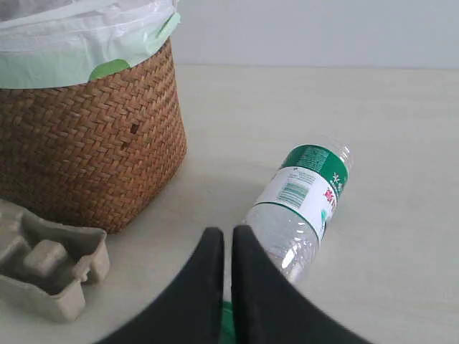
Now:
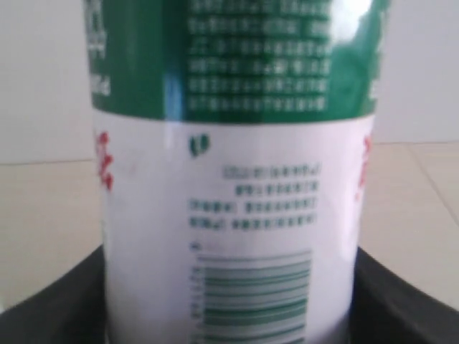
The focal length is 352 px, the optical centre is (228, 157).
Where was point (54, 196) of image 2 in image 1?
[194, 79]
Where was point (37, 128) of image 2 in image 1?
[192, 23]
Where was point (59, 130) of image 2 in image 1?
[207, 25]
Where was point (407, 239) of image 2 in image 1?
out of view
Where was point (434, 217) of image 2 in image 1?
out of view
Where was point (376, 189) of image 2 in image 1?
out of view
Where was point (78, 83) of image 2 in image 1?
out of view
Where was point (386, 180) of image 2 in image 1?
out of view
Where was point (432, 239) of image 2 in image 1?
out of view
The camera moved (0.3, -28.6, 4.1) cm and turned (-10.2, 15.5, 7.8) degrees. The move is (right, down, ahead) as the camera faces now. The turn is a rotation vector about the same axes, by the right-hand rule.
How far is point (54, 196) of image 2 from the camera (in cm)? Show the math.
Match in image 1: (194, 79)
Lens distortion: small
Corrected for the turn = (194, 79) rotated by (10.2, -15.5, -7.8) degrees = (71, 14)
Shift in y = 14 - 196 = -182 px
Pixels from centre = 14 - 157 = -143 px
Depth = (focal length × move down - pixels from centre × move ahead) / shift = (352 × (-28.6) - (-143) × 4.1) / (-182) = (-10067.2 - (-586.3)) / (-182) = -9480.9 / (-182) = 52.1 cm
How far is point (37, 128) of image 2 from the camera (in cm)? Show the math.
Match in image 1: (192, 23)
Lens distortion: small
Corrected for the turn = (192, 23) rotated by (10.2, -15.5, -7.8) degrees = (55, -55)
Shift in y = -55 - 128 = -183 px
Pixels from centre = -55 - 157 = -212 px
Depth = (focal length × move down - pixels from centre × move ahead) / shift = (352 × (-28.6) - (-212) × 4.1) / (-183) = (-10067.2 - (-869.2)) / (-183) = -9198 / (-183) = 50.3 cm
